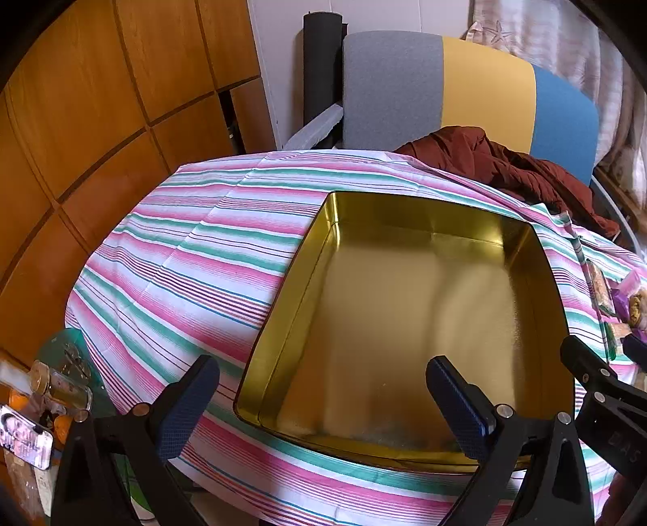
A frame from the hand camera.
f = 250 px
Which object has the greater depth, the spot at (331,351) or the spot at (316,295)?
the spot at (316,295)

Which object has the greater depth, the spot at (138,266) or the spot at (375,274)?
the spot at (138,266)

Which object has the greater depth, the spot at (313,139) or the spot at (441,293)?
the spot at (313,139)

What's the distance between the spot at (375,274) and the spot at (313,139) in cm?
52.9 cm

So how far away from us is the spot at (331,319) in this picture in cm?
24.5 cm

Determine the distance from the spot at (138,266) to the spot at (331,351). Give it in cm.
35.2 cm

